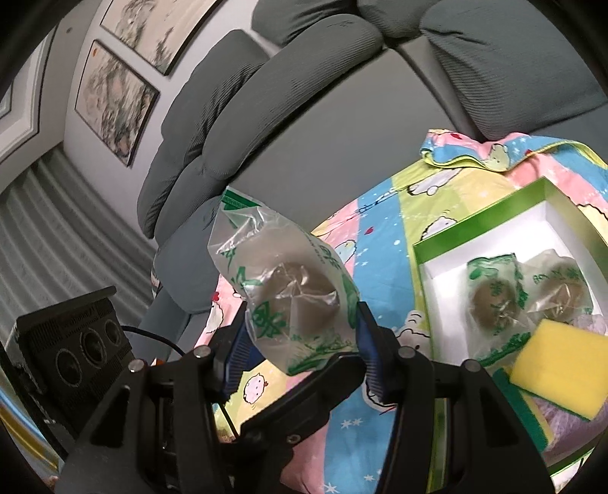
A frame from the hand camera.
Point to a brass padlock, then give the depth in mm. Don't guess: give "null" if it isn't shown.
null

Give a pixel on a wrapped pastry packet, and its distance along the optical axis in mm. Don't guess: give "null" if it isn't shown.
[288, 288], 94 mm

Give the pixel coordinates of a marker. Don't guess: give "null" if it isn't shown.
null

